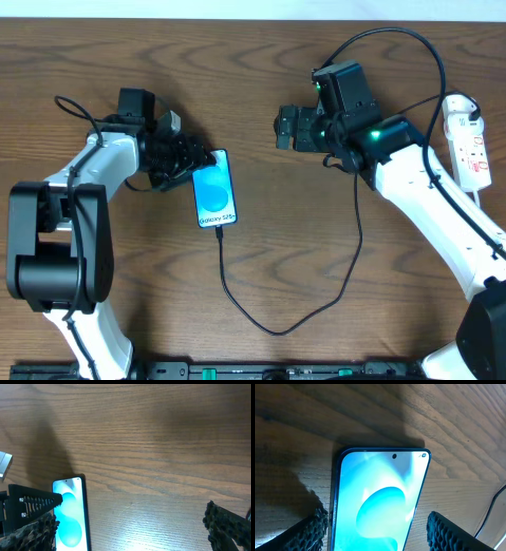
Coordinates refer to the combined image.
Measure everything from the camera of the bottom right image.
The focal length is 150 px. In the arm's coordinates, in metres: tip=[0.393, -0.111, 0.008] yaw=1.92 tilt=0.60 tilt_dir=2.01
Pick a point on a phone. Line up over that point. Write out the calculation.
Phone: at (380, 498)
Where the gripper would land: (365, 510)
Gap right in the picture ≈ 0.011 m
Gap up in the picture ≈ 0.004 m
Picture right, in the arm's axes = (cos(yaw), sin(yaw)) = (cos(1.92), sin(1.92)) = (-0.342, 0.940)
Picture up, in the arm's axes = (-sin(yaw), cos(yaw)) = (-0.940, -0.342)
Move = gap right × picture right + gap up × picture up = 0.011 × (-0.342, 0.940) + 0.004 × (-0.940, -0.342) = (-0.008, 0.009) m
Target = tip + move = (0.393, -0.111) + (-0.008, 0.009) = (0.385, -0.102) m
Length of the move = √((-0.008)² + 0.009²) = 0.012 m
Lined up before the move (within 0.02 m)? 0.012 < 0.02, so yes
